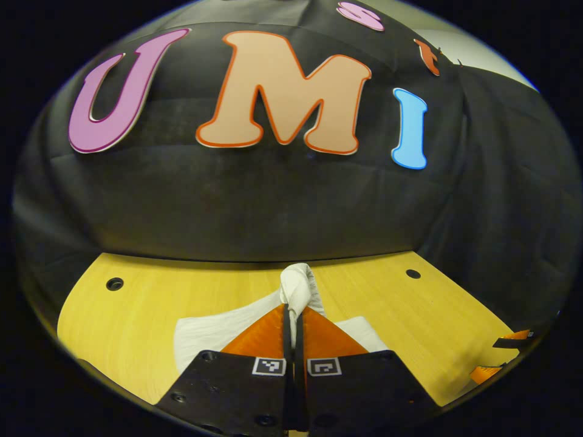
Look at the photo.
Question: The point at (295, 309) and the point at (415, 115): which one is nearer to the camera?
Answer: point at (295, 309)

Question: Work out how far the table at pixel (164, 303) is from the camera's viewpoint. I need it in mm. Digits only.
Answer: 308

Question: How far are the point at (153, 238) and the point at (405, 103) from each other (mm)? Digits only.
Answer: 789

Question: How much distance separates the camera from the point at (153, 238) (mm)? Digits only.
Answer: 375

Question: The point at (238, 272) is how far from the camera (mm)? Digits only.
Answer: 463

